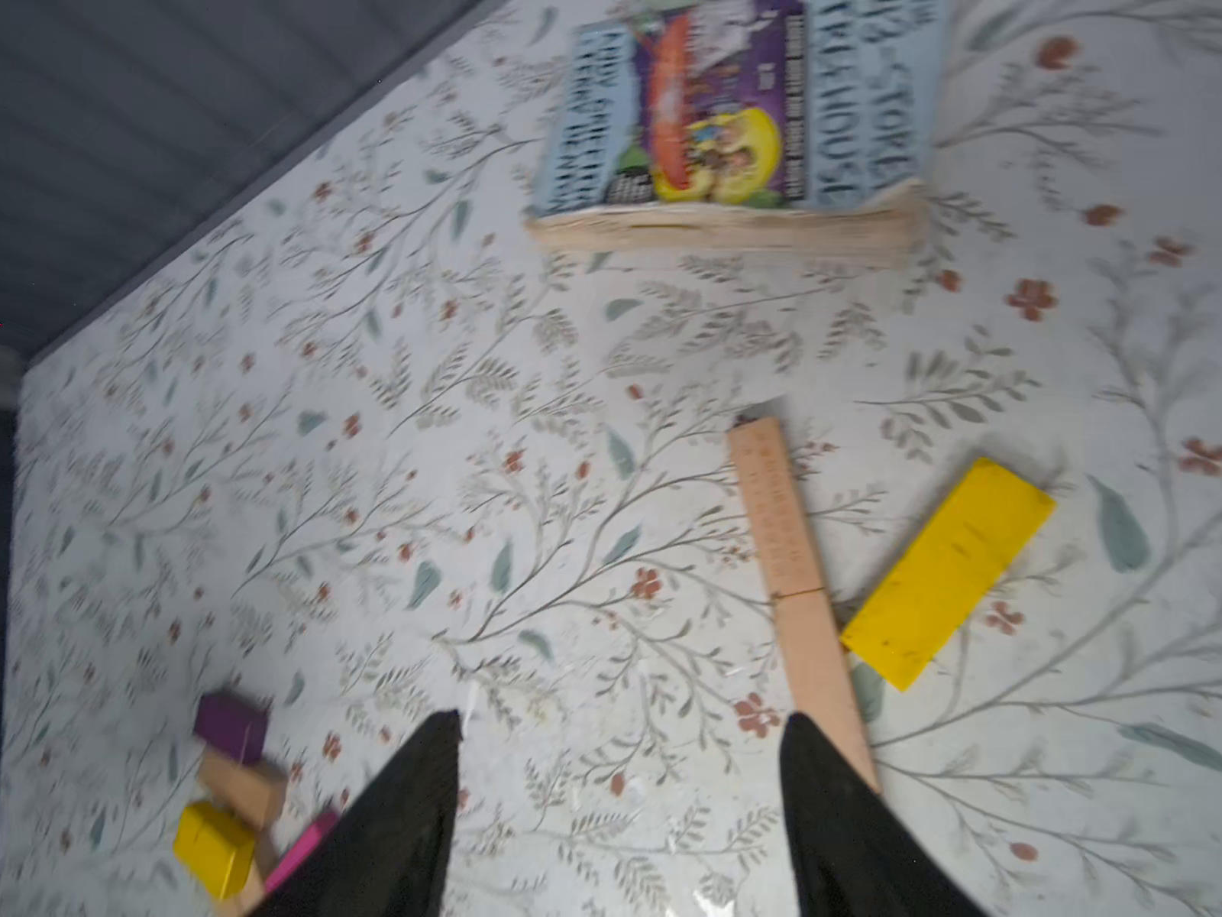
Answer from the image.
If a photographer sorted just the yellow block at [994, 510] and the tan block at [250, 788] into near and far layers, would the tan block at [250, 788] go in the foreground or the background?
The background
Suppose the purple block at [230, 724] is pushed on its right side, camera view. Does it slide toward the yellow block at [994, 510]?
No
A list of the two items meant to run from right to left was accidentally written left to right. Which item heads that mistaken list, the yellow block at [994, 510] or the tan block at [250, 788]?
The tan block
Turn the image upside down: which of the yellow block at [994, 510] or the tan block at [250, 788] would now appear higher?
The tan block
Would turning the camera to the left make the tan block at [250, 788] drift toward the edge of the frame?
No
